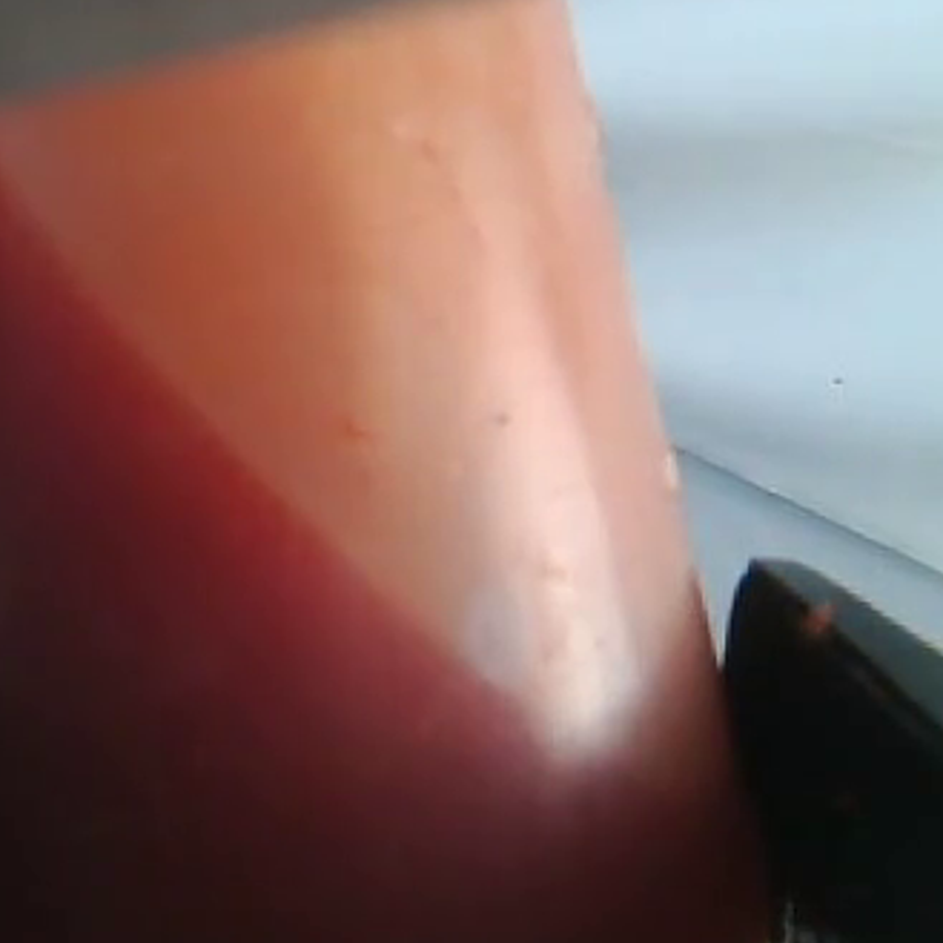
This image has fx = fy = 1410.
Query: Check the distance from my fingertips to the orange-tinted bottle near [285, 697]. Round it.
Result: 3 cm
